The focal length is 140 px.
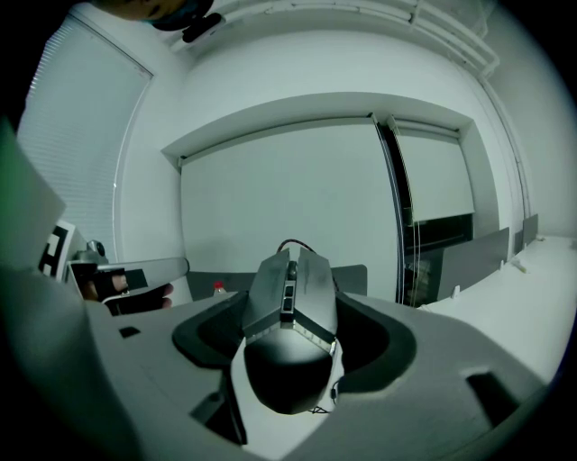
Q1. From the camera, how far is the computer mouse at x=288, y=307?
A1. Looks like 8.8 cm.

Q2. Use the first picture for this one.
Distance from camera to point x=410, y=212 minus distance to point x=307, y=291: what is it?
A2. Point x=410, y=212 is farther by 48.8 cm.

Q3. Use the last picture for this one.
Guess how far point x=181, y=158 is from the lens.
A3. Approximately 75.0 cm.

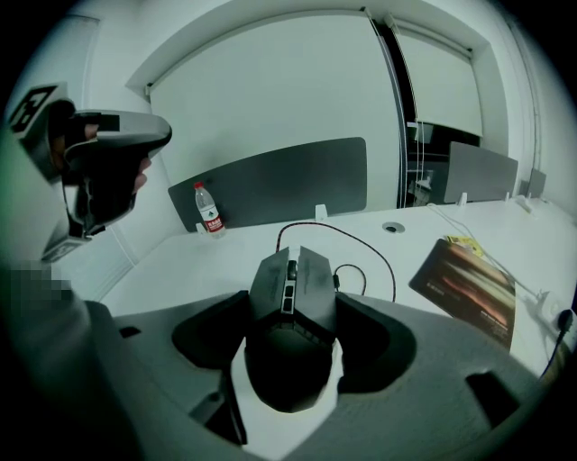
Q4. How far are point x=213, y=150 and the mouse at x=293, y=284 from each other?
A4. Just about 70.5 cm.

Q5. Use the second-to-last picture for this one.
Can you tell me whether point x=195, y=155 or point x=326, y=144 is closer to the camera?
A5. Point x=326, y=144, by the look of it.

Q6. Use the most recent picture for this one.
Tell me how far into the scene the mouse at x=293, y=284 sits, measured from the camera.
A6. Estimated at 10.1 cm.

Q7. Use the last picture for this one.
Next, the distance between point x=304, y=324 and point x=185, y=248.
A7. About 59.1 cm.

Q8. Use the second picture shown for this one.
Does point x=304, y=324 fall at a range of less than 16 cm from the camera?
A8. yep

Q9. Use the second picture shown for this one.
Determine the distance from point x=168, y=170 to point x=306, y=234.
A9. It's about 87.9 cm.

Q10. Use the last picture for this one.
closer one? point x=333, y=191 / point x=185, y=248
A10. Pretty sure it's point x=333, y=191.

